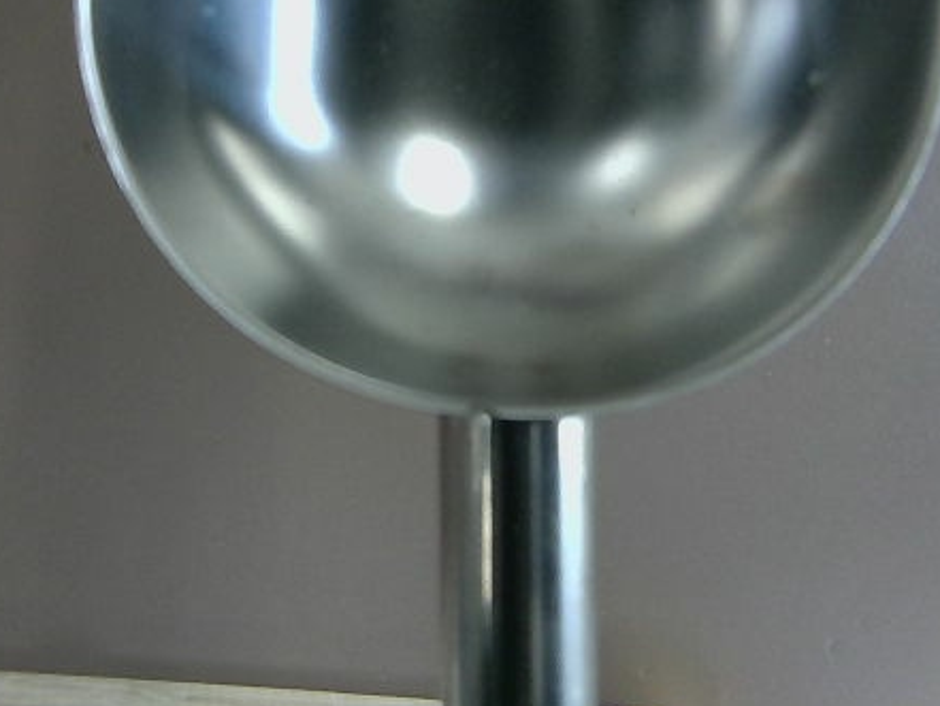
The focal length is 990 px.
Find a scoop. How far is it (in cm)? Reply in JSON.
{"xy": [514, 56], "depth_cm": 13.3}
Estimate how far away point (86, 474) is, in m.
0.379
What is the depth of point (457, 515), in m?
0.103
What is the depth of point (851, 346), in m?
0.415
